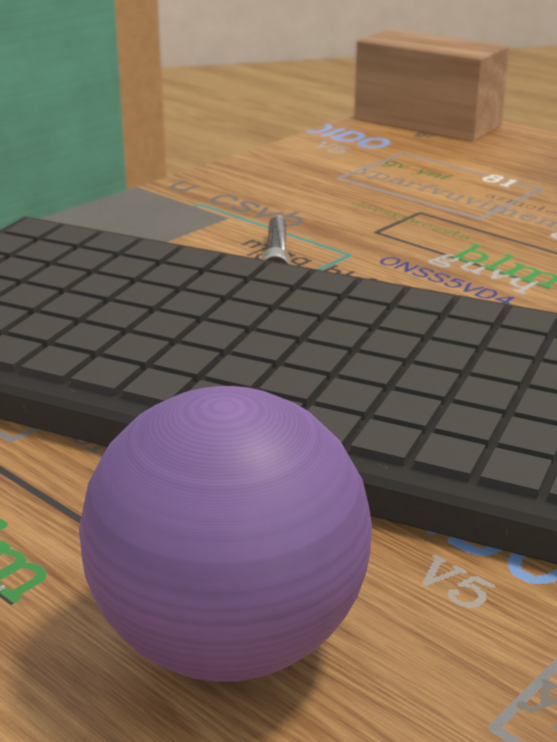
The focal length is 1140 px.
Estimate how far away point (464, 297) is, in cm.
41.5
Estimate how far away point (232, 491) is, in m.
0.23
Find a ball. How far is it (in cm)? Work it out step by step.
Pixel: (225, 533)
Endpoints: (122, 637), (329, 430)
Span in the image = √((329 − 122)² + (637 − 430)²) = 293 px
Real span ≈ 6.4 cm
Distance from the camera = focal length × real span / span in the image = 1140 × 6.4 / 293 = 24.9 cm
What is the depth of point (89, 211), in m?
0.54
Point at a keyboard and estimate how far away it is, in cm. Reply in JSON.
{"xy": [308, 340], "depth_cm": 38.6}
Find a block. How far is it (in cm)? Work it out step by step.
Pixel: (431, 83)
Endpoints: (355, 74), (504, 95)
Span in the image = √((504 − 355)² + (95 − 74)²) = 150 px
Real span ≈ 8.6 cm
Distance from the camera = focal length × real span / span in the image = 1140 × 8.6 / 150 = 65.4 cm
